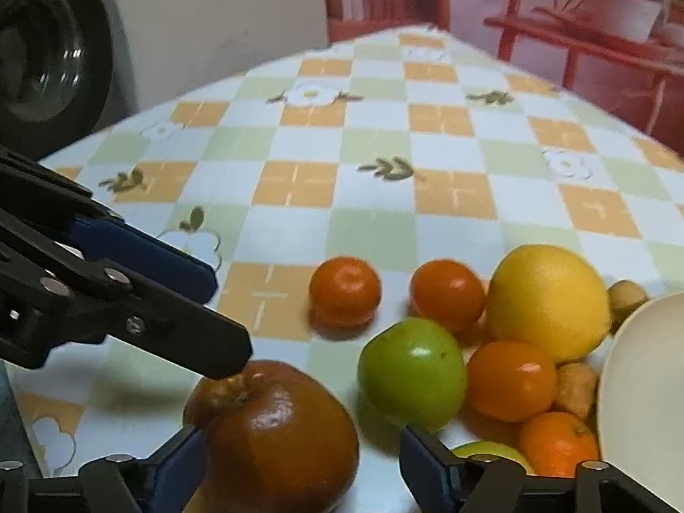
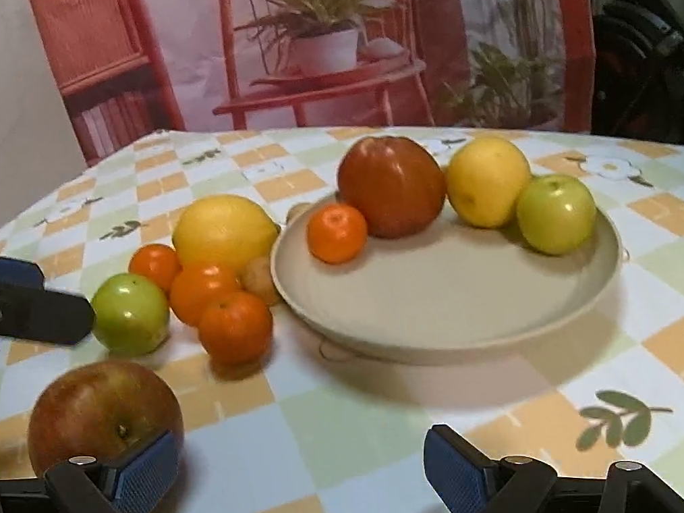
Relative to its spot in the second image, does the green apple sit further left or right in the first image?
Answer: Left
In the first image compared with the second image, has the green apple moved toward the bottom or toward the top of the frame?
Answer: Toward the bottom
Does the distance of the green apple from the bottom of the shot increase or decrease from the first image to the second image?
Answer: Increase
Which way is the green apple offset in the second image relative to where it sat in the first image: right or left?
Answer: Right
